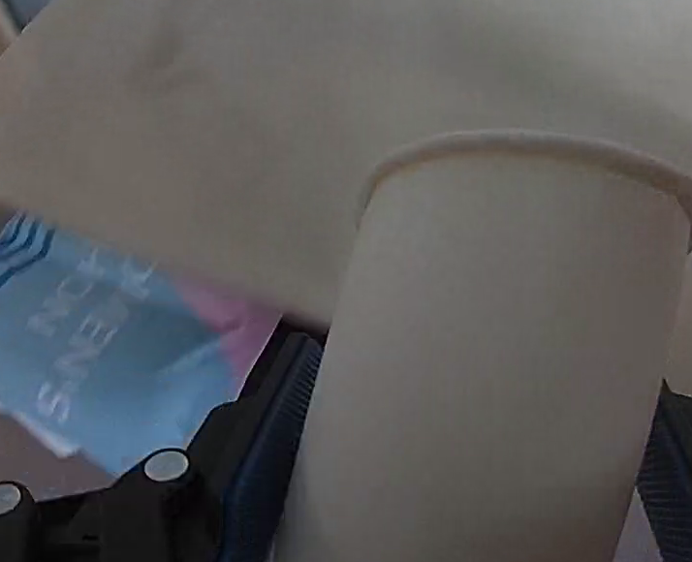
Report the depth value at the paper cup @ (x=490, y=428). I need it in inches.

Approx. 2.9 inches.

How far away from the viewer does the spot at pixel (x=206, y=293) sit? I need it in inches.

Approx. 9.1 inches.

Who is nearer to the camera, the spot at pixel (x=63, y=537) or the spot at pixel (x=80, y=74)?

The spot at pixel (x=63, y=537).

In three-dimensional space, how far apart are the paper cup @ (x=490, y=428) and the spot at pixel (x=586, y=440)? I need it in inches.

Approx. 0.5 inches.

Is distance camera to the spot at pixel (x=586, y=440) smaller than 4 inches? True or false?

True.

